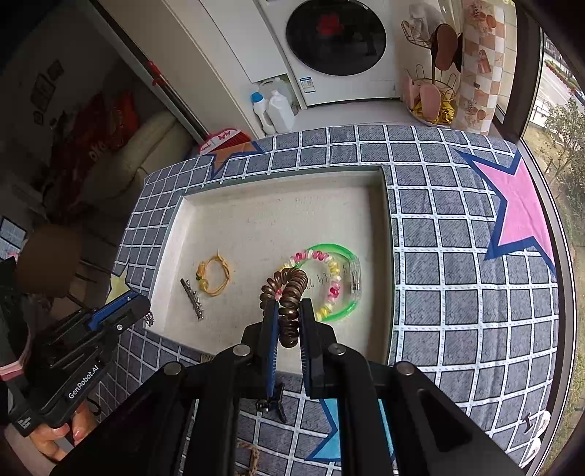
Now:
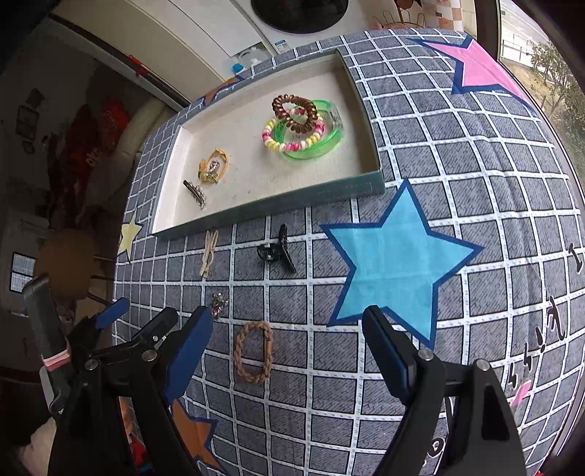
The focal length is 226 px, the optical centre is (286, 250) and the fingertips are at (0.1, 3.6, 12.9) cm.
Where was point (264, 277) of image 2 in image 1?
[257, 414]
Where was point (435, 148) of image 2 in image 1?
[444, 335]
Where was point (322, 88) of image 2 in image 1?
[350, 212]
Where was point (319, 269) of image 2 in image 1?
[306, 423]
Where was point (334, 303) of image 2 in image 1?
[314, 448]
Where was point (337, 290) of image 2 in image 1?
[318, 441]
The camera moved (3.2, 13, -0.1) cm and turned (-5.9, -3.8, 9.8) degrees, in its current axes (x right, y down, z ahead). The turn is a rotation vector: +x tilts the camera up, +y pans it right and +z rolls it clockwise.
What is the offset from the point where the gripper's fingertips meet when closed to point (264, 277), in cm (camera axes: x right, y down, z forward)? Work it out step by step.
In image 1: (257, 414)
Lens distortion: too large to triangulate
Estimated depth ≈ 21.3 cm
Right of the camera = (x - centre x) · depth / focal length = (264 - 286) · 21.3 / 226 = -2.1 cm
Down from the camera = (y - centre y) · depth / focal length = (277 - 250) · 21.3 / 226 = 2.5 cm
Offset = (right, down, depth) - fingertips = (-2.1, 2.5, 21.3) - (0.1, 3.6, 12.9) = (-2.2, -1.1, 8.4) cm
If I closed now, would that point be between the fingertips? no
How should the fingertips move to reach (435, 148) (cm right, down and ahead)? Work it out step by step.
In image 1: (444, 335)
Lens distortion: too large to triangulate
Estimated depth ≈ 15.9 cm
Right of the camera ≈ 13.8 cm
Down from the camera ≈ -9.4 cm
Offset = (right, down, depth) - fingertips = (13.8, -9.4, 15.9) - (0.1, 3.6, 12.9) = (13.7, -13.0, 3.0) cm
If I closed now, would that point be between the fingertips? no
